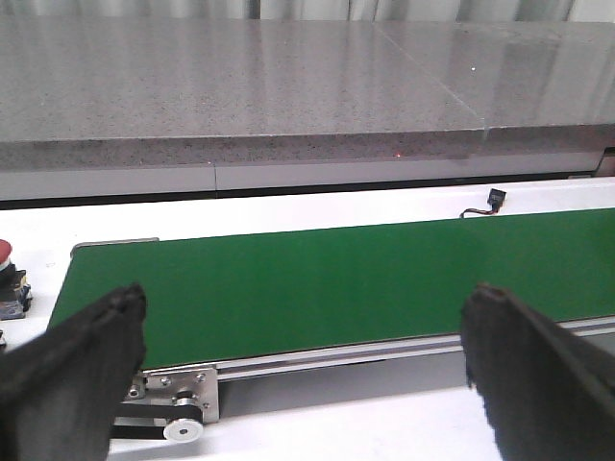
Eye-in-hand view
What depth would a depth sensor at the camera report for the spot at (50, 393)? Measure in m.
=> Around 0.070 m.
Which is nearer to the camera, would you say: the spot at (62, 244) or the spot at (566, 442)?
=> The spot at (566, 442).
As seen in the photo, which lies farther from the camera: the spot at (259, 15) or the spot at (600, 257)?
=> The spot at (259, 15).
Along the viewing direction, how far away is the spot at (46, 295)? Measure in m.
=> Around 0.488 m.
From the camera, how far is the spot at (135, 293)? Measure in m.
=> Around 0.100 m.
Estimate the real-world distance between the spot at (566, 442) and the spot at (50, 393). Measure in m.
=> Around 0.078 m.
